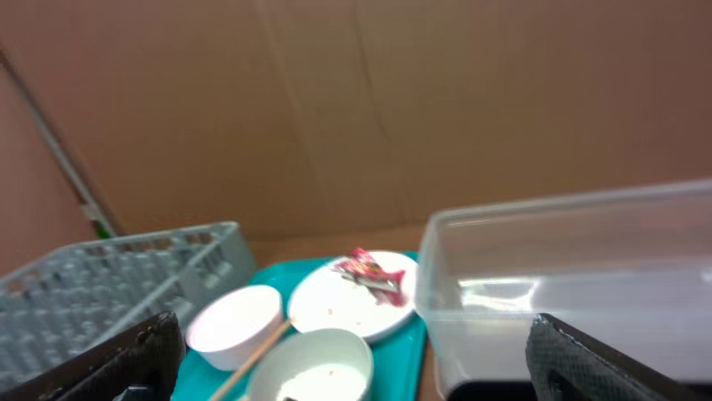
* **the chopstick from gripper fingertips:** 36.9 cm.
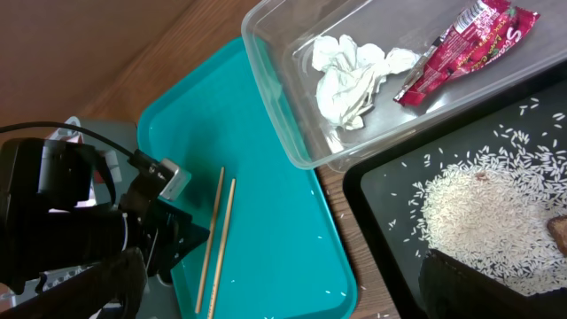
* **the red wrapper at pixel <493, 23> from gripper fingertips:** 31.5 cm.
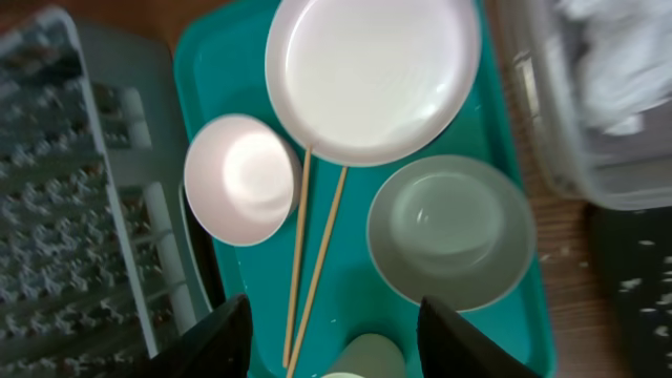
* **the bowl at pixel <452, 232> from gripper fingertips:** 22.8 cm.
